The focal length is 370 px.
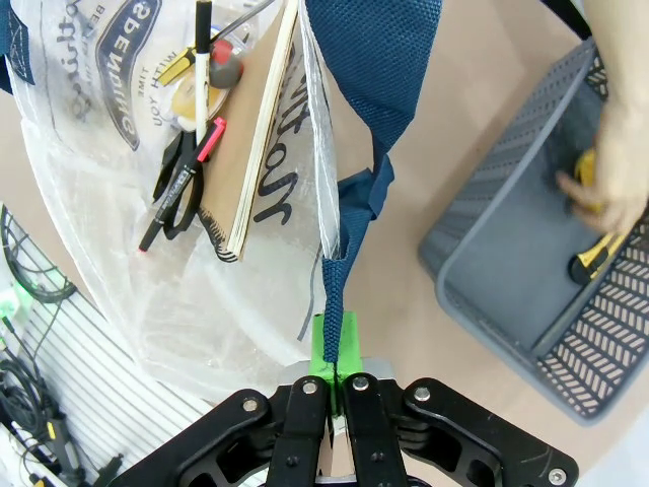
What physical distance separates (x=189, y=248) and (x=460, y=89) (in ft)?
1.068

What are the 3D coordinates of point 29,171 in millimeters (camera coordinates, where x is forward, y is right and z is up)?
(362, -368, 106)

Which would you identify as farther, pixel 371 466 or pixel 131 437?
pixel 131 437

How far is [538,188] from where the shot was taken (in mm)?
317

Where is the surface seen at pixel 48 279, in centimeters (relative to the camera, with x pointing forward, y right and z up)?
(49.6, -44.5, -4.1)

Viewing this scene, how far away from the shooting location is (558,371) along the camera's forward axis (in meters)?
0.311

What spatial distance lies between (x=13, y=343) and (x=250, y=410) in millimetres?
713

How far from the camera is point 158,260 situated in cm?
37.3

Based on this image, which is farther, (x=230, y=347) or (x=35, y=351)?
(x=35, y=351)

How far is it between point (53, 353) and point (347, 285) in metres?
0.566

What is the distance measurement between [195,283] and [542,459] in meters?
0.368

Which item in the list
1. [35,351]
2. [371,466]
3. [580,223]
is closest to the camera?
[371,466]

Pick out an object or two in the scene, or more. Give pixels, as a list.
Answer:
- navy handle (370,90)

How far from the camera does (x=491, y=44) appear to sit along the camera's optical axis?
1.041ft

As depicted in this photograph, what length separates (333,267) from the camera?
0.120 metres

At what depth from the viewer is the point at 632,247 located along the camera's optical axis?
0.292 metres

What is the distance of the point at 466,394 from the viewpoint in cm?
34.4

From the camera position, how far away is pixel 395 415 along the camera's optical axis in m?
0.093
